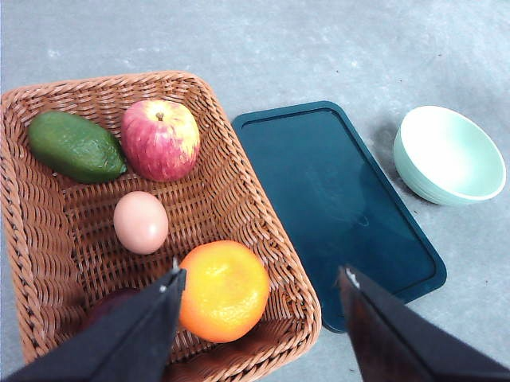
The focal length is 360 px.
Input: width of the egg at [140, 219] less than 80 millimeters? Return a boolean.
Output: True
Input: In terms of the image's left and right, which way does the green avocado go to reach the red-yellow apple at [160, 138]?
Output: Right
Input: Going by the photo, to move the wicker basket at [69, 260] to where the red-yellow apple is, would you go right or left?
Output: Right
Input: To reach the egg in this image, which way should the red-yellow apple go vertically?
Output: Down
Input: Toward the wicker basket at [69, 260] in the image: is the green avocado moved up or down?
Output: Down
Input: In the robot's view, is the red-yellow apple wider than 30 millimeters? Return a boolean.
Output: True
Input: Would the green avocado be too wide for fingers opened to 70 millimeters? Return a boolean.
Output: False
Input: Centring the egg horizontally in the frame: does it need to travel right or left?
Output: Right
